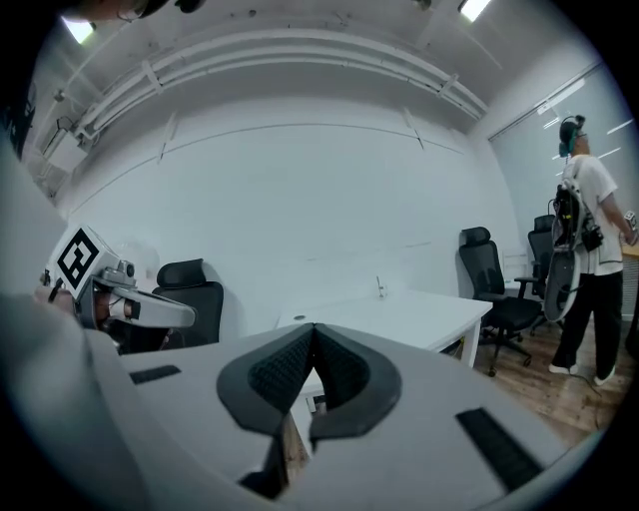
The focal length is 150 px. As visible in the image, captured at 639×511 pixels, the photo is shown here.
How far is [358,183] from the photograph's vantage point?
102.3cm

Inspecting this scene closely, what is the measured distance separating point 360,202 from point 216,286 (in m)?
1.07

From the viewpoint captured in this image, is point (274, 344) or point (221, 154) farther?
point (221, 154)

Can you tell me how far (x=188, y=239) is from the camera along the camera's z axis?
32.67 inches

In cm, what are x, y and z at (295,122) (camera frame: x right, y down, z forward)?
(-20.2, -106.5, 100.2)

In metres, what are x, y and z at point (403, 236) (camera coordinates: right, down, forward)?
(0.626, -0.121, 1.037)

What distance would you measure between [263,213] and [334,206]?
18.56 inches

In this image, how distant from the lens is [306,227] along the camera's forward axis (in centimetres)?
94.4

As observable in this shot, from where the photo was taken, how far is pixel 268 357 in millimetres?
61

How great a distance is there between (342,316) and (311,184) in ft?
2.77

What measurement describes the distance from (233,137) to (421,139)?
5.892 ft

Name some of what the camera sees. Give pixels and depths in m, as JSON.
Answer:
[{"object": "thin stick", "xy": [379, 287], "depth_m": 0.867}]

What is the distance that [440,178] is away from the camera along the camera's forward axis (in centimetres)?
116.3

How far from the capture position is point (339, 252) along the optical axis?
3.151ft

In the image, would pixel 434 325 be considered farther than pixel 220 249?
No

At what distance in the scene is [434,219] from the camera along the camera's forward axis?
1099 millimetres

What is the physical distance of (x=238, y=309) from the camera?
2.766 feet

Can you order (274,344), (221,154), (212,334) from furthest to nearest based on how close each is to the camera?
(221,154), (212,334), (274,344)
